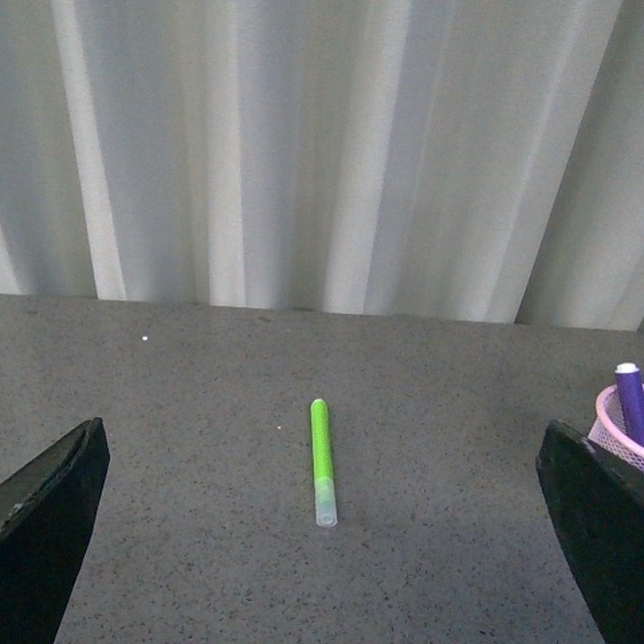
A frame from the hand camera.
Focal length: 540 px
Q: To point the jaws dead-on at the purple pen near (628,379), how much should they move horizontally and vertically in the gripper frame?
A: It's 25.6 cm right and 15.8 cm down.
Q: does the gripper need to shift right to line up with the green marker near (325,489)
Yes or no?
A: Yes
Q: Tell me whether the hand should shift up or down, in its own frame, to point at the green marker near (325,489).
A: Move down.
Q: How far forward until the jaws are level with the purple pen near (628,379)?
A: About 24.3 cm, forward only.
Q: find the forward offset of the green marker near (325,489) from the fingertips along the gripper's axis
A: The green marker near (325,489) is 22.3 cm ahead.
